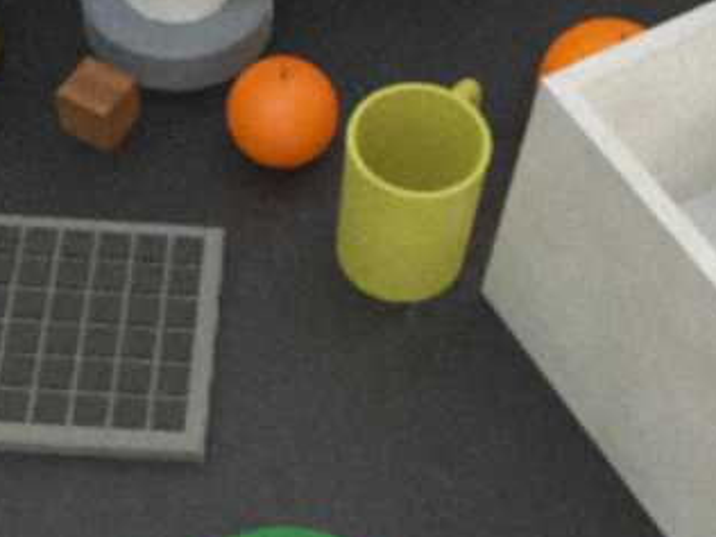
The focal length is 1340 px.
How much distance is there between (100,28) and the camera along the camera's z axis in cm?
74.8

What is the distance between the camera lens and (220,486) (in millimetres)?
640

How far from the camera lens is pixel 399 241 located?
656 millimetres

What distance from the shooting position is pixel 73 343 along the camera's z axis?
657 millimetres
